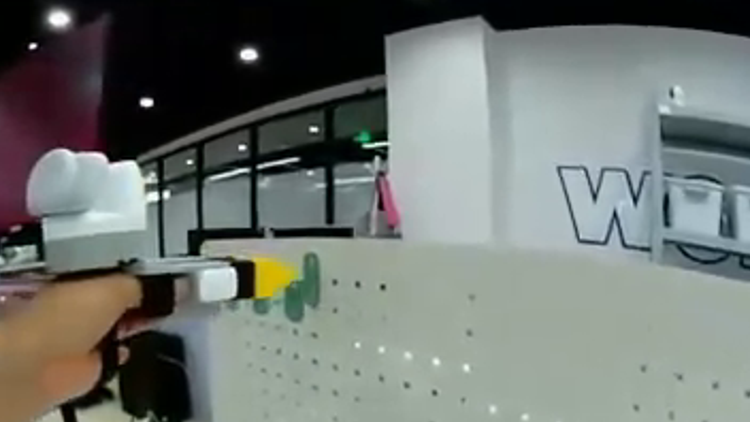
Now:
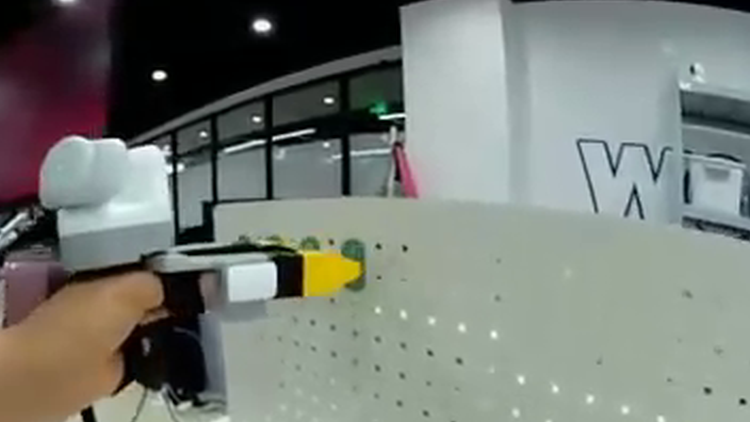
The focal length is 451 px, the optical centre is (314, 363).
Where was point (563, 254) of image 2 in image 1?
[531, 290]
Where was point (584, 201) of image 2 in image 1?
[565, 227]
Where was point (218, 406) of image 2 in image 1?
out of view
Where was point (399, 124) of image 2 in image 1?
[382, 153]
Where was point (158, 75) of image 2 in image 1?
[145, 102]
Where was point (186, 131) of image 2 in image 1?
[172, 158]
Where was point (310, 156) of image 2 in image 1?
[293, 184]
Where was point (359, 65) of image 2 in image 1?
[343, 93]
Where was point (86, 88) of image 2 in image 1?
[76, 112]
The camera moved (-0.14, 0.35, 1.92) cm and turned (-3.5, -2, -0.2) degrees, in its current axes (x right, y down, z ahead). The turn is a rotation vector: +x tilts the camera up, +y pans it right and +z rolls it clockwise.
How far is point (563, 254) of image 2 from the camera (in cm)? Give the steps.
Same point in image 1: (531, 290)
Lens distortion: too large to triangulate
Depth ≈ 24.1 cm
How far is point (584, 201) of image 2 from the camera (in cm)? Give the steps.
Same point in image 1: (565, 227)
Lens distortion: too large to triangulate
Depth ≈ 211.0 cm
